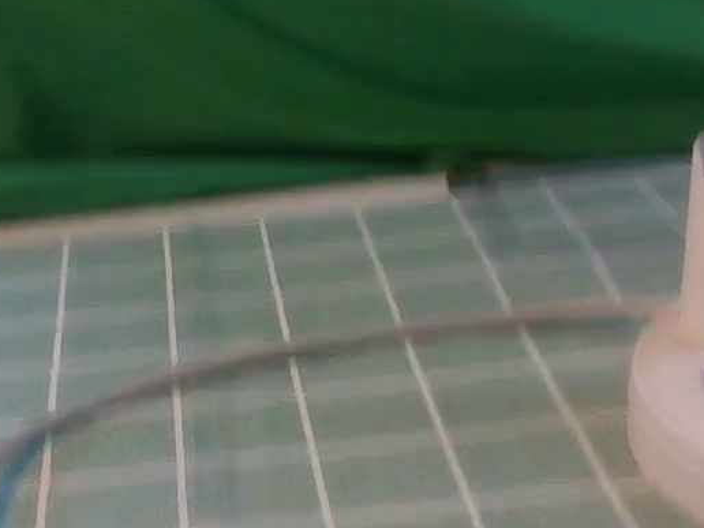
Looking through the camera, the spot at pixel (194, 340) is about five hundred sixty-seven millimetres away.
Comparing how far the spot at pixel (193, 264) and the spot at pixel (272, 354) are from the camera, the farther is the spot at pixel (193, 264).
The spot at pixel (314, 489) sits four hundred fifty-eight millimetres from the camera.
